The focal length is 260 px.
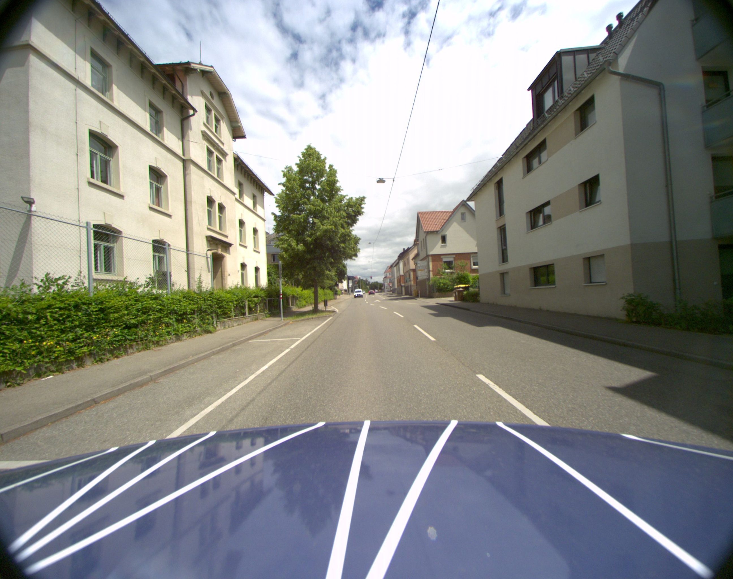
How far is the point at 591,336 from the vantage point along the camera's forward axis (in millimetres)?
6979

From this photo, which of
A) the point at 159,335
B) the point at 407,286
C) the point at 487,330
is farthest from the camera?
the point at 407,286

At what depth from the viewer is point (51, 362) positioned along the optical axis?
5.01m

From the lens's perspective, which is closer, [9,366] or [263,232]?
[9,366]

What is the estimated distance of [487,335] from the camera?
26.5 feet

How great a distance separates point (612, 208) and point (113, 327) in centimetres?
1494

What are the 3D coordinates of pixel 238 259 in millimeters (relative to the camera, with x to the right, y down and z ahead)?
(-10601, -2710, 21032)

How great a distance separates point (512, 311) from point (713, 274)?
616cm

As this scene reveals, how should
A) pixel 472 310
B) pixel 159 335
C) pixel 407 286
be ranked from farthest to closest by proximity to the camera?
pixel 407 286 → pixel 472 310 → pixel 159 335

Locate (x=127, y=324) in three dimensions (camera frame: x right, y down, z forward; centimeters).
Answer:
(-622, 82, 665)

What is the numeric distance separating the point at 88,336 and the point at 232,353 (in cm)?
304

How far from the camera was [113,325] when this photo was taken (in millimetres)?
6303

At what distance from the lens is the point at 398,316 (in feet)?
45.4

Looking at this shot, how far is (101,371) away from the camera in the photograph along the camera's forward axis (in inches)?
224

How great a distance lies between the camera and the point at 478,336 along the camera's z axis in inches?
318

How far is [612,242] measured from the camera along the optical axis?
8.57 m

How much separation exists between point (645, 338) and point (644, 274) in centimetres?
296

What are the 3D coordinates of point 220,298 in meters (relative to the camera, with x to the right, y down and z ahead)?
(-6.22, 0.24, 10.84)

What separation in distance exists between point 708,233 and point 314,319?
51.8ft

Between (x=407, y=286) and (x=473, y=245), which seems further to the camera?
(x=407, y=286)

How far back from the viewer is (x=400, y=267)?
60746mm

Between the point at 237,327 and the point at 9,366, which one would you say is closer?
the point at 9,366

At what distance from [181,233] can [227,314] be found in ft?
23.8
